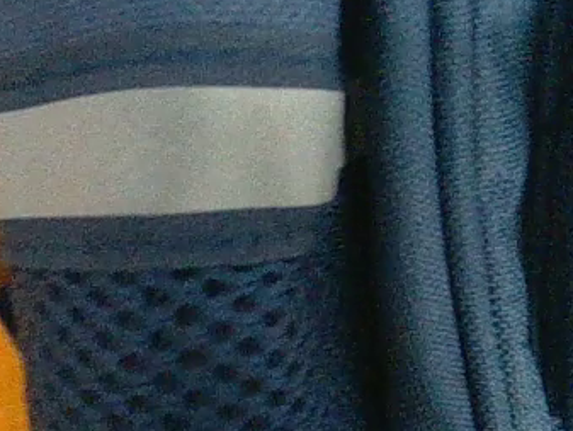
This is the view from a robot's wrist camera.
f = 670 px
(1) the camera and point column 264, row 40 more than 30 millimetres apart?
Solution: yes
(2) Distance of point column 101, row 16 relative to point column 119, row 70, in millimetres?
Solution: 6 millimetres
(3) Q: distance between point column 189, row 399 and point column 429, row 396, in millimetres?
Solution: 37 millimetres
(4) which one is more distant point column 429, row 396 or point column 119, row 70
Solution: point column 429, row 396
